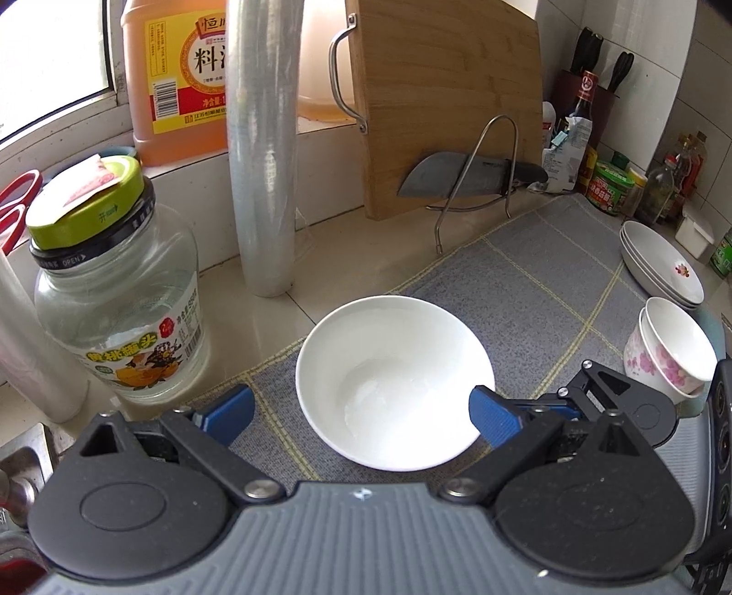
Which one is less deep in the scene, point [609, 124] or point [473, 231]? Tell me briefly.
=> Of point [609, 124] and point [473, 231], the one in front from the camera's view is point [473, 231].
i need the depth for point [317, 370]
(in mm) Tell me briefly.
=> The distance between the lens and point [317, 370] is 196 mm.
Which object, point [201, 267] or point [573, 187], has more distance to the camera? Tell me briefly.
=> From the camera's viewpoint, the farther of point [201, 267] and point [573, 187] is point [573, 187].
